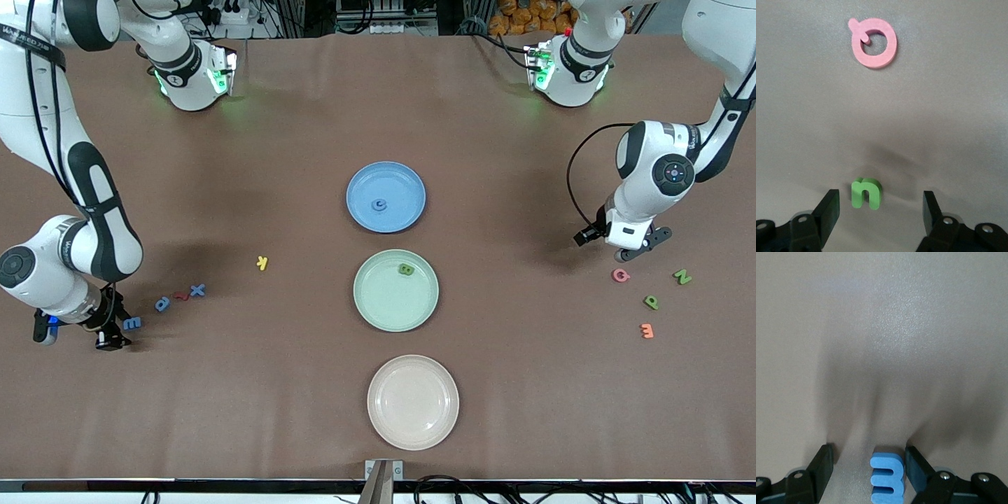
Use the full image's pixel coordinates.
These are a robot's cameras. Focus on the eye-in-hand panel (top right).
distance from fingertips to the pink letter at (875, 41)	0.126 m.
